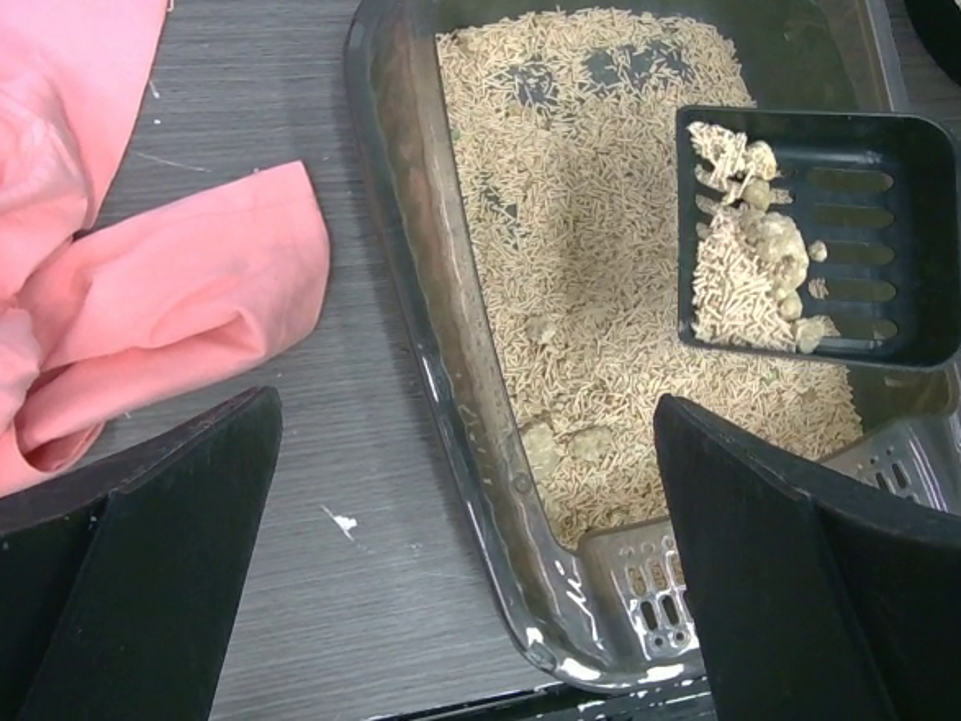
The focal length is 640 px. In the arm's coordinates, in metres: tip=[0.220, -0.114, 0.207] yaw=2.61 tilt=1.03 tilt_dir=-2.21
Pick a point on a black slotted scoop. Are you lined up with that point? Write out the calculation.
Black slotted scoop: pixel (873, 181)
Where the gripper would land if it went straight down: (402, 411)
Gap right in the image ≈ 0.175 m
Gap up in the image ≈ 0.091 m
Image right, in the arm's axes = (cos(yaw), sin(yaw)) = (cos(2.61), sin(2.61)) = (-0.862, 0.507)
Image up, in the arm's axes = (-sin(yaw), cos(yaw)) = (-0.507, -0.862)
Move = gap right × image right + gap up × image up = 0.175 × (-0.862, 0.507) + 0.091 × (-0.507, -0.862) = (-0.197, 0.010) m
New position = tip + move = (0.220, -0.114) + (-0.197, 0.010) = (0.023, -0.104) m
Length of the move = √((-0.197)² + 0.010²) = 0.197 m
Lined up (within 0.02 m)? 0.197 ≥ 0.02, so no
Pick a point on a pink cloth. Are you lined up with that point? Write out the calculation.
Pink cloth: pixel (90, 328)
Where the gripper would land if it went straight down: (402, 411)
Gap right in the image ≈ -0.143 m
Gap up in the image ≈ 0.036 m
Image right, in the arm's axes = (cos(yaw), sin(yaw)) = (cos(2.61), sin(2.61)) = (-0.862, 0.507)
Image up, in the arm's axes = (-sin(yaw), cos(yaw)) = (-0.507, -0.862)
Move = gap right × image right + gap up × image up = -0.143 × (-0.862, 0.507) + 0.036 × (-0.507, -0.862) = (0.105, -0.104) m
New position = tip + move = (0.220, -0.114) + (0.105, -0.104) = (0.325, -0.218) m
Length of the move = √(0.105² + (-0.104)²) = 0.148 m
Lined up (within 0.02 m)? 0.148 ≥ 0.02, so no
